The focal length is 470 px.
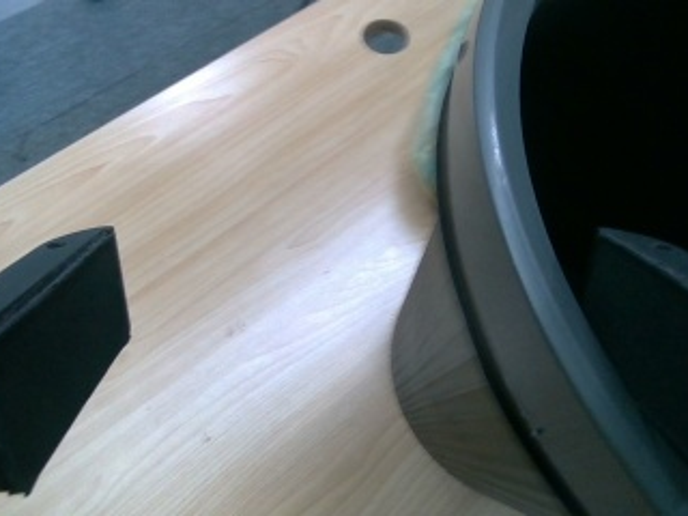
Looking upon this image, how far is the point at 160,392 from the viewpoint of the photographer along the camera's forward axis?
34.6 centimetres

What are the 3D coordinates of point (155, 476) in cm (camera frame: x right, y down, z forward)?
(-13.4, 15.5, 32.5)

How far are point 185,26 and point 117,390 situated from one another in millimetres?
1273

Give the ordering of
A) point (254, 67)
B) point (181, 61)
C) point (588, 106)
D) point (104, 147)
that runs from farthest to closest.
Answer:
point (181, 61) > point (254, 67) > point (104, 147) > point (588, 106)

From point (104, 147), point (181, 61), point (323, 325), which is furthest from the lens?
point (181, 61)

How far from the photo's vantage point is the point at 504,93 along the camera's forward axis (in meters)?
0.113

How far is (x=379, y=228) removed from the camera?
0.408m

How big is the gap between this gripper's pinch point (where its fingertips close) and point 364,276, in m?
0.284

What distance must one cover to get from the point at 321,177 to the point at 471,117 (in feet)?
1.045

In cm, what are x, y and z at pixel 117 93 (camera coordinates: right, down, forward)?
(-60.7, -44.0, 121.7)

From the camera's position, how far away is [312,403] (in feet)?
1.149

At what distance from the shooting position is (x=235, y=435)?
33.8cm

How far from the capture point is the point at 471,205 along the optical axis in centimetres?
10.8

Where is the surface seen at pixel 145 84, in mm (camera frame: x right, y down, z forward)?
(-537, -467, 1232)

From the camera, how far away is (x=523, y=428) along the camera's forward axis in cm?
10.1

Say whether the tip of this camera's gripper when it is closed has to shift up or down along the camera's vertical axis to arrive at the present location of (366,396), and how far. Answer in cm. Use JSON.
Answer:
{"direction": "down", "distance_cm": 11.0}

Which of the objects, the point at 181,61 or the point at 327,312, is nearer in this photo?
the point at 327,312

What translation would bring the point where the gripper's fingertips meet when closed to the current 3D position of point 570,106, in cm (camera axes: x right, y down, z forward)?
(9.7, -6.0, 9.6)

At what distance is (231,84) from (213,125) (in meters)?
0.051

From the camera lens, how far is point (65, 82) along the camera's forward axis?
1222mm

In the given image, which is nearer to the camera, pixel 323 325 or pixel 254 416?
pixel 254 416

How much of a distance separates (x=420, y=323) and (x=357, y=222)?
0.186m

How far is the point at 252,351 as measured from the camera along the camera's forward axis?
36.2 cm

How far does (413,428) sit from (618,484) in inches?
10.50

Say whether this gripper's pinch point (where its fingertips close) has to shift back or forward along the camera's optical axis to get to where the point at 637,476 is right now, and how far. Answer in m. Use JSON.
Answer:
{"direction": "back", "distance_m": 0.035}

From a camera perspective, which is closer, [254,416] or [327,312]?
[254,416]

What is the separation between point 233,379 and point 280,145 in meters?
0.216
